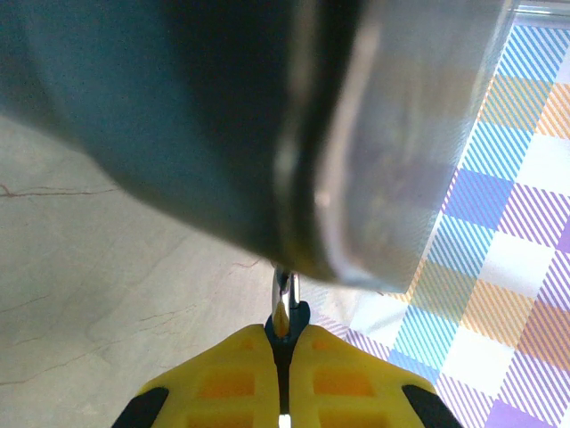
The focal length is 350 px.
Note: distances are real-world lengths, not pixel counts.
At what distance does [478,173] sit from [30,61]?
2.218 feet

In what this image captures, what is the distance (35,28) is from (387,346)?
2.261 feet

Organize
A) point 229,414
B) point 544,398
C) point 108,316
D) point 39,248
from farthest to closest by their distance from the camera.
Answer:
point 544,398 → point 108,316 → point 39,248 → point 229,414

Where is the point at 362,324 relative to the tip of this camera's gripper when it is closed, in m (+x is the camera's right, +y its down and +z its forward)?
(0.156, 0.173, 0.574)

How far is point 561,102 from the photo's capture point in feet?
1.88

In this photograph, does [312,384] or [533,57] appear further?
[533,57]

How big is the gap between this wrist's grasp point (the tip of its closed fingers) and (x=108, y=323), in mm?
56

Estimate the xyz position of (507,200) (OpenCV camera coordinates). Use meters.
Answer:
(0.387, -0.026, 0.591)

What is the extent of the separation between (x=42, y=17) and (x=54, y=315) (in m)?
0.07

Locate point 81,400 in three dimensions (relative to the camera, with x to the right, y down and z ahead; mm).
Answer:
(-62, 58, 109)

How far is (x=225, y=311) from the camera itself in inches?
6.89

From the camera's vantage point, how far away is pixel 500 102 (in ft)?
1.99

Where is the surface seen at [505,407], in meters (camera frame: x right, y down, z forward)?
(0.370, 0.314, 0.567)

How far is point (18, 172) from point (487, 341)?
27.16 inches

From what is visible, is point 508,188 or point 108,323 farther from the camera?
point 508,188

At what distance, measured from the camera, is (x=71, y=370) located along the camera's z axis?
0.10m

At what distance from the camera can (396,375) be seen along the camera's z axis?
0.07 meters

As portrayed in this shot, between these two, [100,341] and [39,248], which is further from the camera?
[100,341]

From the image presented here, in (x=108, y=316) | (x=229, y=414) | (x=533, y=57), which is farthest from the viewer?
(x=533, y=57)

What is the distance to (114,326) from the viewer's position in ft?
0.36

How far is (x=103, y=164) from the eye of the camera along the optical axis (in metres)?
0.09

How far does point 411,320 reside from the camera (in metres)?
0.63

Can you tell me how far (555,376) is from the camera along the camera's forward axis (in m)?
0.55

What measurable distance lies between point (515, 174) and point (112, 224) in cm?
66.9

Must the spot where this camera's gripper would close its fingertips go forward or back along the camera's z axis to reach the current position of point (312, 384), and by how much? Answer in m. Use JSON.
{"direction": "back", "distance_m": 0.029}

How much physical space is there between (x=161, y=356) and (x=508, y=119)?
677 mm

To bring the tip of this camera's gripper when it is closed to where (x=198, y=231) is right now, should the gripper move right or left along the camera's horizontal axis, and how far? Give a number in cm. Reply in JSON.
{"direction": "left", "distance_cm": 3.2}
